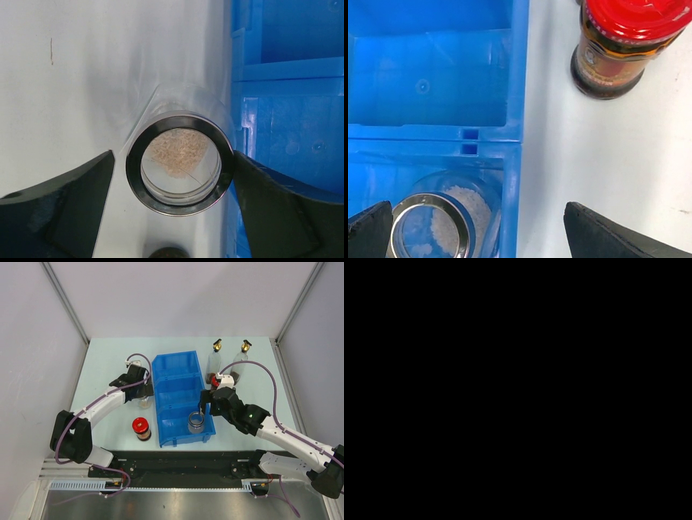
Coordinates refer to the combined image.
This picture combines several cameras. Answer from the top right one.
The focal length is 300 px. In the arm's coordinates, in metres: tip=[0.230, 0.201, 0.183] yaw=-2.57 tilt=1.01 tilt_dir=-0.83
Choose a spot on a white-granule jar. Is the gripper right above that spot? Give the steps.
White-granule jar: at (434, 237)
Spot straight below the gripper: (499, 207)
Offset right in the image ≈ -0.050 m
Offset up in the image ≈ -0.022 m
Image right, in the arm's axes = (cos(yaw), sin(yaw)) = (cos(-2.57), sin(-2.57)) = (-0.841, -0.541)
Image up, in the arm's axes = (-sin(yaw), cos(yaw)) = (0.541, -0.841)
Move = offset right × image right + offset up × image up = -0.050 × (-0.841, -0.541) + (-0.022) × (0.541, -0.841) = (0.030, 0.046) m
New position = tip + move = (0.230, 0.201) + (0.030, 0.046) = (0.260, 0.247) m
Length of the move = √(0.030² + 0.046²) = 0.055 m
Lined up (within 0.02 m)? 0.055 ≥ 0.02, so no
